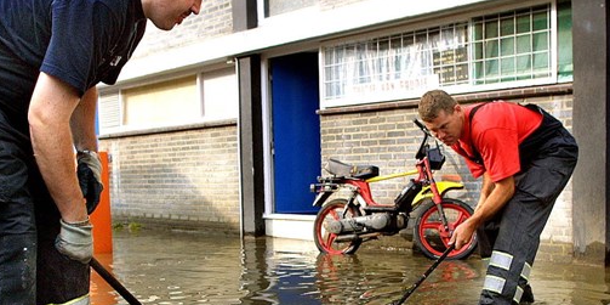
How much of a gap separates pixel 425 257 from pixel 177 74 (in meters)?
5.93

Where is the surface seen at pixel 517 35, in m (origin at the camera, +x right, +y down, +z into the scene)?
(2.16, -1.18, 7.34)

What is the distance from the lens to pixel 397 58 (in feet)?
27.7

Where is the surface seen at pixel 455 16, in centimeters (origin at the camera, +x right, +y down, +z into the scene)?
(162, -146, 779)

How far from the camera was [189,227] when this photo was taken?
11.4 meters

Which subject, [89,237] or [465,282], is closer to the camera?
[89,237]

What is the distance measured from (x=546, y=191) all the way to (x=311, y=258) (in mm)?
3750

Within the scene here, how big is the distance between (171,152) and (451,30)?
5.54 meters

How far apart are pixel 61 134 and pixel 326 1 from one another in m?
7.08

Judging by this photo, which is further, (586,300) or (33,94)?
(586,300)

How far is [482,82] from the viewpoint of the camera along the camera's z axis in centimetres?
761

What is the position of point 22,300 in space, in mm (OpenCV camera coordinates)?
(-1021, 535, 2547)

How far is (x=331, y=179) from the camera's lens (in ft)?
27.1

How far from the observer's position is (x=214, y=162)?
432 inches

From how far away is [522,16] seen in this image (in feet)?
24.0

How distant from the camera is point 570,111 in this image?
684 centimetres

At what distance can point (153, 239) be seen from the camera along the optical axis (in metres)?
10.4

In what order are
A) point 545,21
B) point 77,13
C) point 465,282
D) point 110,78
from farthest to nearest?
point 545,21
point 465,282
point 110,78
point 77,13

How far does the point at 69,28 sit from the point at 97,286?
14.0ft

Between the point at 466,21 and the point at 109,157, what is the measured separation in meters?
7.77

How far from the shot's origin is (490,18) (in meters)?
7.56

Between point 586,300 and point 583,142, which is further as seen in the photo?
point 583,142

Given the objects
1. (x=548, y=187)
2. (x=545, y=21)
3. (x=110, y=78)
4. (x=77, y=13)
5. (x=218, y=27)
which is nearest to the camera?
(x=77, y=13)
